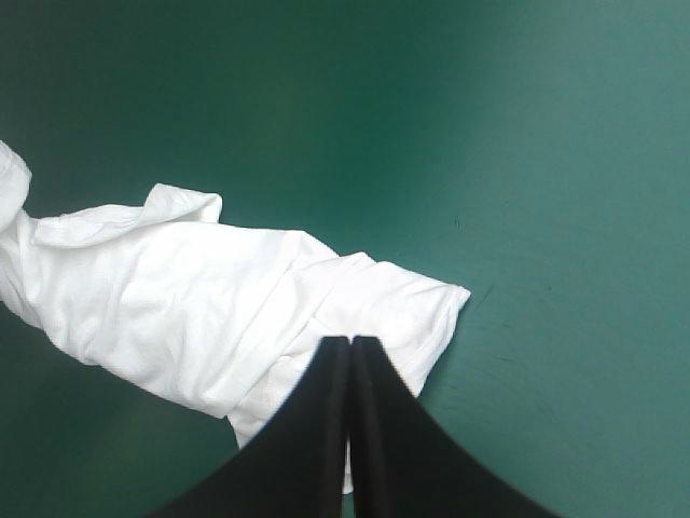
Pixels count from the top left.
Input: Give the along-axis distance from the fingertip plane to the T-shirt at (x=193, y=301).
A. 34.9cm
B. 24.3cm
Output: B.
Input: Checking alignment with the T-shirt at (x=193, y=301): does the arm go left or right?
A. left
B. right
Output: A.
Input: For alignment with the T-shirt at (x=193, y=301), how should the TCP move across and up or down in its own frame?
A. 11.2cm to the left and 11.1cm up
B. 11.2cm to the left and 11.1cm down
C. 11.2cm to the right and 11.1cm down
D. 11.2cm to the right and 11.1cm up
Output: B.
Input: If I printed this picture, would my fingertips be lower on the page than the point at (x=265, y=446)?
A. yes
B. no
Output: B.
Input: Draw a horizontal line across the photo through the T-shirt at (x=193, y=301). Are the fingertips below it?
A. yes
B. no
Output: A.
